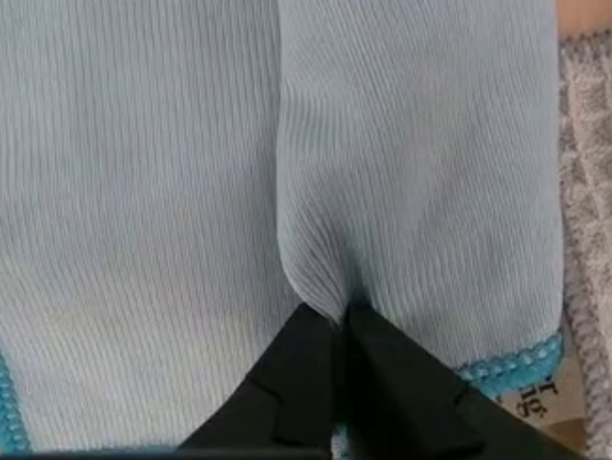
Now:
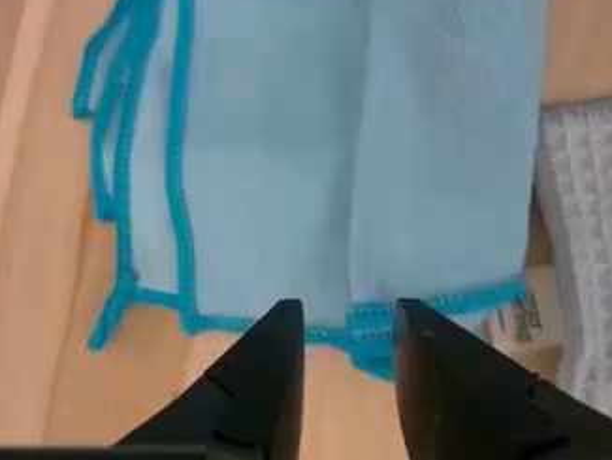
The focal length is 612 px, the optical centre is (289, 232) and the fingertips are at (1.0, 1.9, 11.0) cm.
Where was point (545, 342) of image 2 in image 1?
[561, 413]
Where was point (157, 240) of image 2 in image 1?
out of view
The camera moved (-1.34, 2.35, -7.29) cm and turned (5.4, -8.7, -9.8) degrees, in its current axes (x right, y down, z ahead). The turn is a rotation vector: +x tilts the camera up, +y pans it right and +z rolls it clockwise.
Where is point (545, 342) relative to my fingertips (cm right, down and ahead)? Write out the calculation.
Match in image 1: (561, 413)
Lens distortion: small
Corrected for the turn = (561, 413) rotated by (-5.4, 8.7, 9.8) degrees = (649, 554)
Parallax in y = 554 - 342 = 212 px
Pixels from centre = 554 - 232 = 322 px
Depth = (focal length × move down - pixels from centre × move ahead) / parallax = (612 × 2.35 - 322 × (-7.29)) / 212 = (1438.2 - (-2347.38)) / 212 = 3785.58 / 212 = 17.9 cm
Right of the camera = (x - centre x) × depth / focal length = (545 - 289) × 17.9 / 612 = 7.5 cm
Down from the camera = (y - centre y) × depth / focal length = (342 - 232) × 17.9 / 612 = 3.2 cm
Offset = (right, down, depth) - fingertips = (7.5, 3.2, 17.9) - (1.0, 1.9, 11.0) = (6.5, 1.3, 6.9) cm
Between the fingers? no
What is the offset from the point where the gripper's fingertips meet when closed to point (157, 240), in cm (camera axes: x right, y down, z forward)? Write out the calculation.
Match in image 1: out of view, so can't triangulate
Depth by eye ≈ 20.5 cm
Right of the camera = (x - centre x) × depth / focal length = (157 - 289) × 20.5 / 612 = -4.4 cm
Down from the camera = (y - centre y) × depth / focal length = (240 - 232) × 20.5 / 612 = 0.3 cm
Offset = (right, down, depth) - fingertips = (-4.4, 0.3, 20.5) - (1.0, 1.9, 11.0) = (-5.4, -1.6, 9.5) cm
Between the fingers? no
